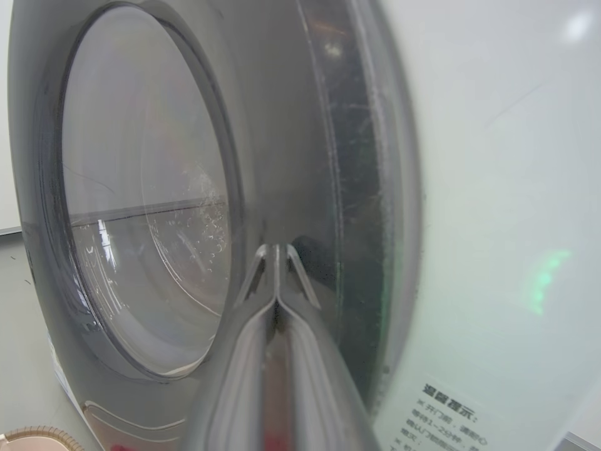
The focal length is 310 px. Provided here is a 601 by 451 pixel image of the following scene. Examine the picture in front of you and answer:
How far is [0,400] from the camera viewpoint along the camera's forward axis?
1.524ft

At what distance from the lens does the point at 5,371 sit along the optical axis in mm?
519

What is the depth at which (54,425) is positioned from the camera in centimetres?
45.5

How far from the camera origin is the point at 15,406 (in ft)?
1.52

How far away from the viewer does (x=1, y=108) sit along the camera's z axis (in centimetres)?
78.4
